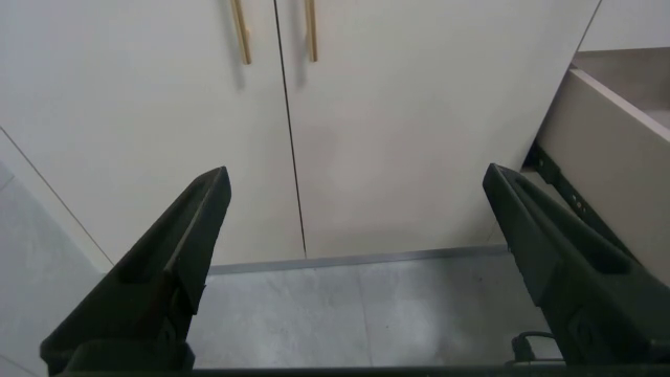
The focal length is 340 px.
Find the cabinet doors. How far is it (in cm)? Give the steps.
Position in the image: (420, 115)
Edges: (292, 128), (537, 128)
Span in pixels = 537 - 292 = 245 px
True span ≈ 40.1 cm
Distance = focal length * true span / span in pixels = 340 * 40.1 / 245 = 55.6 cm
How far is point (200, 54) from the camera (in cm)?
42.1
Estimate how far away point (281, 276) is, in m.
0.818
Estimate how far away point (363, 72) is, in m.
0.460
